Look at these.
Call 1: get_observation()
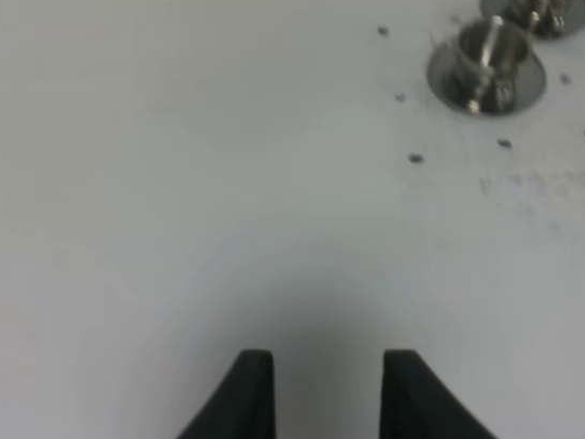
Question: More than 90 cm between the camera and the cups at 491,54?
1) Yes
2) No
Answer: 2)

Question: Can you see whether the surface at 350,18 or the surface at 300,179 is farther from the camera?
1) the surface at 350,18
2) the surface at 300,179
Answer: 1)

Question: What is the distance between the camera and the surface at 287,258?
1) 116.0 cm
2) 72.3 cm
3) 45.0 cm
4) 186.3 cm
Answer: 3)

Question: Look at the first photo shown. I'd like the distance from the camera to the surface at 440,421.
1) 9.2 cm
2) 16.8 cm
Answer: 1)

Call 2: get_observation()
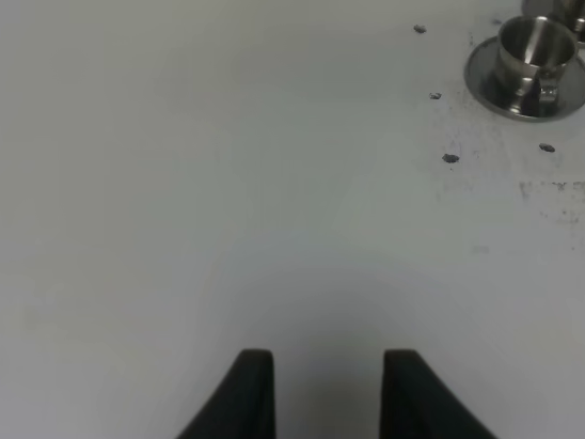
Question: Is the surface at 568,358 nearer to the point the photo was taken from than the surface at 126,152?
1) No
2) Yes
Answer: 2)

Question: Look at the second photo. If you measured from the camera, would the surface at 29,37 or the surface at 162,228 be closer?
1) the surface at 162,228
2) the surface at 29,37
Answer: 1)

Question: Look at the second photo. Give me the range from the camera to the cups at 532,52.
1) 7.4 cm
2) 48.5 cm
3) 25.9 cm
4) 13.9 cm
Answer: 2)

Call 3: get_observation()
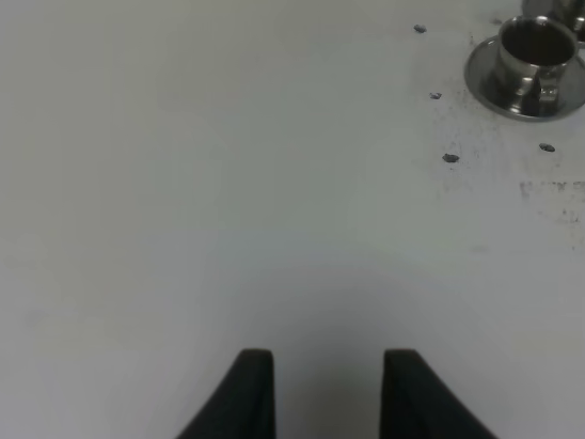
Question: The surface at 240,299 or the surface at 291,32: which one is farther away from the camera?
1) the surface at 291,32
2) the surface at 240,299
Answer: 1)

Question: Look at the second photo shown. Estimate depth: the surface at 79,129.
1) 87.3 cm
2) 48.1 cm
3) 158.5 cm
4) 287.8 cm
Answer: 2)

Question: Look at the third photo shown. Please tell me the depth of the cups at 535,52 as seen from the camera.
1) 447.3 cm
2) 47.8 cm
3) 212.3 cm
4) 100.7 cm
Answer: 2)

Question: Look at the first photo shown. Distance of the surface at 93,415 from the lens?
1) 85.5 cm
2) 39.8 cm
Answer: 2)

